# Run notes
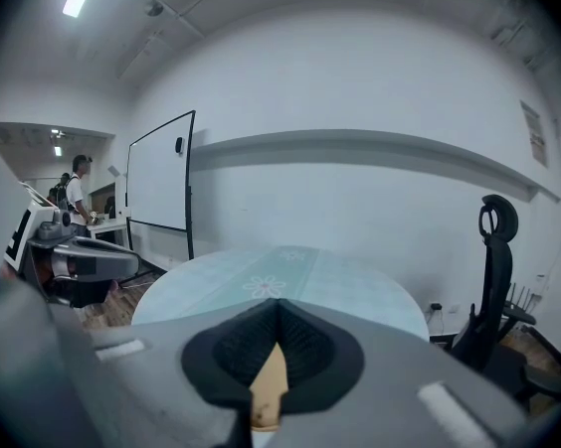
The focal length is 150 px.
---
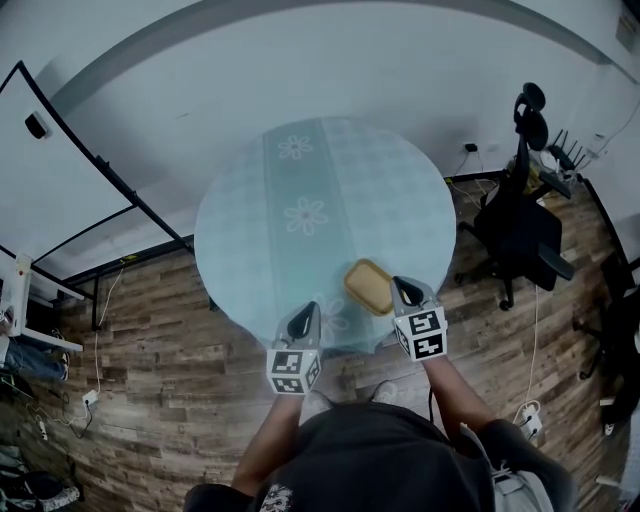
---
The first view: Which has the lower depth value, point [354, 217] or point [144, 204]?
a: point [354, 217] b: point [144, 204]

a

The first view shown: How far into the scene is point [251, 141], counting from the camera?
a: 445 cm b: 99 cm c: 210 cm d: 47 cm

b

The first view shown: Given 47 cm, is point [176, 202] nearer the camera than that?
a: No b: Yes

a

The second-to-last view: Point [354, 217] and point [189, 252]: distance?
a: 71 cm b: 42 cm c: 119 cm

c

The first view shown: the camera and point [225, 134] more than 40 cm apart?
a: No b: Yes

b

